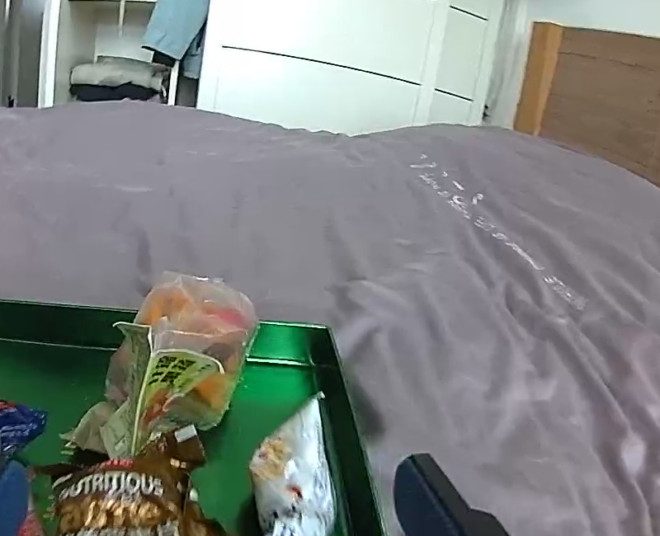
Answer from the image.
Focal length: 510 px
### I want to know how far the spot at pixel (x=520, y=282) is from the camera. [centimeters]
Looks like 49.2 cm.

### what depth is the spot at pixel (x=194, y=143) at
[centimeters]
It's roughly 74.2 cm from the lens.

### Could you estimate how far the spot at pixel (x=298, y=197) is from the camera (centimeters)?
58.9 cm, roughly.

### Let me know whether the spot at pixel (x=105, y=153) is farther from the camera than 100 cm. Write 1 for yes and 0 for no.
0

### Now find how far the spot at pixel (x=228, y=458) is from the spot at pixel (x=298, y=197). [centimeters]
Straight line: 39.0 cm.

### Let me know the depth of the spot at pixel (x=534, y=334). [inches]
It's about 15.9 in away.

